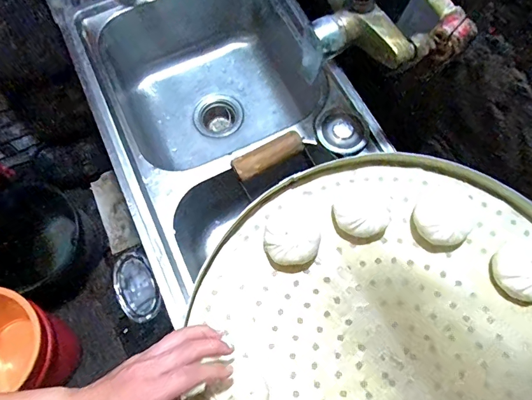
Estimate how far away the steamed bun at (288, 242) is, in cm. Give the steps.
Edges: (263, 238), (321, 238)
Actual size ≈ 7.0 cm
Apparent size = 321 − 263 = 58 px
Focal length ≈ 390 px
Distance from the camera = focal length × actual size ÷ apparent size = 390 × 7.0 ÷ 58 = 47.1 cm
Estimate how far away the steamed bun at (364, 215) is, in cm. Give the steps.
Edges: (332, 214), (390, 214)
Actual size ≈ 7.1 cm
Apparent size = 390 − 332 = 58 px
Distance from the camera = focal length × actual size ÷ apparent size = 390 × 7.1 ÷ 58 = 47.7 cm
